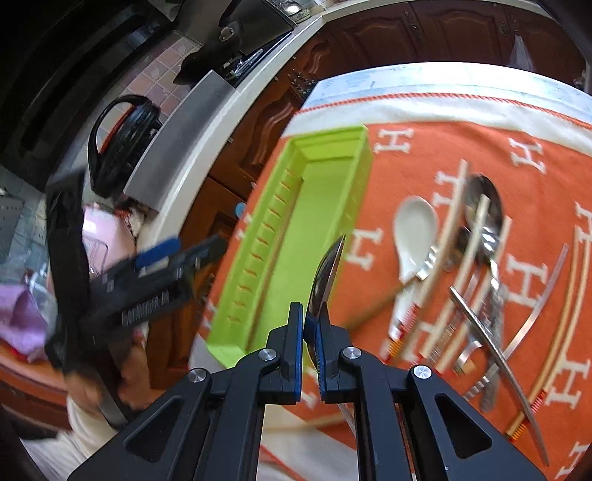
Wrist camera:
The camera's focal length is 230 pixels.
> Find out if the point at (x=373, y=300) is farther than 100 millimetres from the camera
Reply YES or NO.
YES
> Find out if the point at (x=206, y=249) is farther than 300 millimetres from the camera
Reply YES or NO.
NO
> Find out if the point at (x=216, y=198) is farther than 900 millimetres from the camera
Reply YES or NO.
NO
